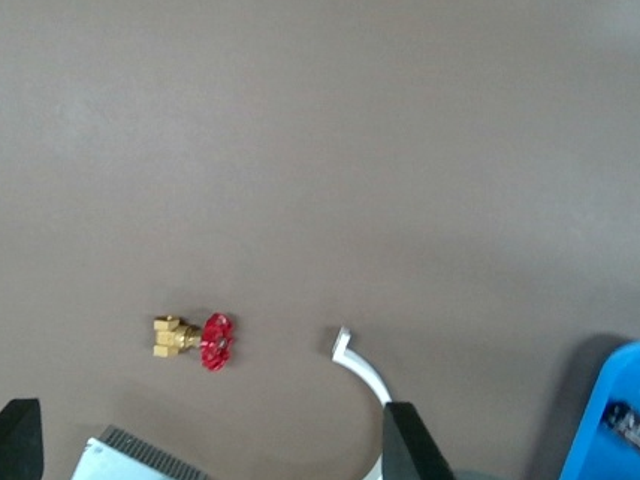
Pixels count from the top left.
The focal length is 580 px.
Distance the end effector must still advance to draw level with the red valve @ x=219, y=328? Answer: About 35.1cm, forward only.
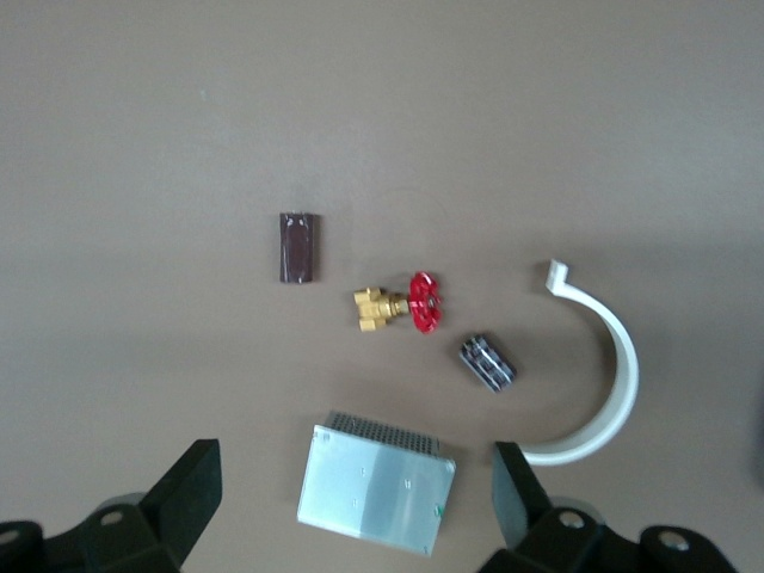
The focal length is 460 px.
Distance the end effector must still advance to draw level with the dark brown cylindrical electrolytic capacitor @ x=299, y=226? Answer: About 24.7cm, forward only.
